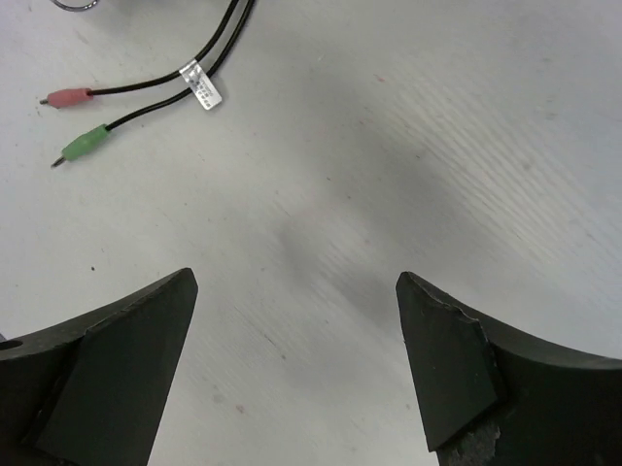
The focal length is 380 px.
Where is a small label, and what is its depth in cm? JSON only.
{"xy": [192, 73], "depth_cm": 20.2}
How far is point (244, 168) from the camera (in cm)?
20.6
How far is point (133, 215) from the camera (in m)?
0.229
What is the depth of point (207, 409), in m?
0.243
